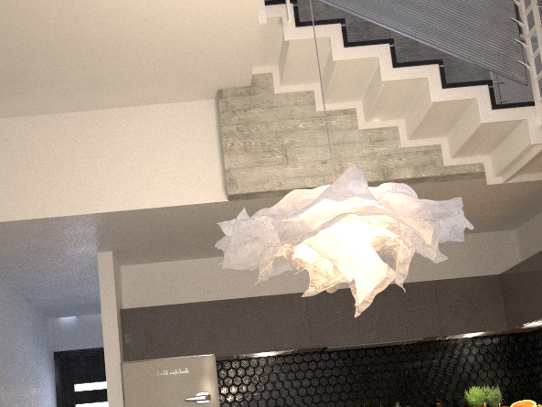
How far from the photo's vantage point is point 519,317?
7.32 m

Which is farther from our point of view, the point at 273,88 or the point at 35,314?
the point at 35,314

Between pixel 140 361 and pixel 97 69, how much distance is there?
8.58 ft

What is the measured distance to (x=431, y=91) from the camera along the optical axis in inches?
212

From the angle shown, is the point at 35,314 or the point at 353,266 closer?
the point at 353,266

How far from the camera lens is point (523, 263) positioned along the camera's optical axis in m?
7.18

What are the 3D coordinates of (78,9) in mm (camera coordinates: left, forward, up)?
(1147, 4887, 1144)

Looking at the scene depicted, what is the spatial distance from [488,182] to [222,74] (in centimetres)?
209

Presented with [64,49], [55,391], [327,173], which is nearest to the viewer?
[64,49]

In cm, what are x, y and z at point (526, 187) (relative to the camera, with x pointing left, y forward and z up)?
(-204, 674, 12)

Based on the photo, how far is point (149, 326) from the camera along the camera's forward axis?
7.34m

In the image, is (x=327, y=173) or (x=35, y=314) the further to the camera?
(x=35, y=314)

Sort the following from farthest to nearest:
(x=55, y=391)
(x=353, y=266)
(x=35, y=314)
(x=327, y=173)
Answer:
(x=55, y=391) → (x=35, y=314) → (x=327, y=173) → (x=353, y=266)

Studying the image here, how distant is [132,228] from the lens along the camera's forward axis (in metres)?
6.56

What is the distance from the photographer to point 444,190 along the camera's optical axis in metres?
6.57

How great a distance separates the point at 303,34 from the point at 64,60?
1593 mm

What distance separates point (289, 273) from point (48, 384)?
377 cm

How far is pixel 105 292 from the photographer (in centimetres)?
713

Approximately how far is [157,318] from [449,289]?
2.72 m

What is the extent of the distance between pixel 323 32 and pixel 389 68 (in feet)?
1.60

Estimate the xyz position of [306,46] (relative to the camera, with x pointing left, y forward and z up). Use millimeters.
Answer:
(-232, 5649, 1047)

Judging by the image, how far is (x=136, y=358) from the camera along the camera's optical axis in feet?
23.8

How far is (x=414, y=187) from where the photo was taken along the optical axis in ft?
20.9
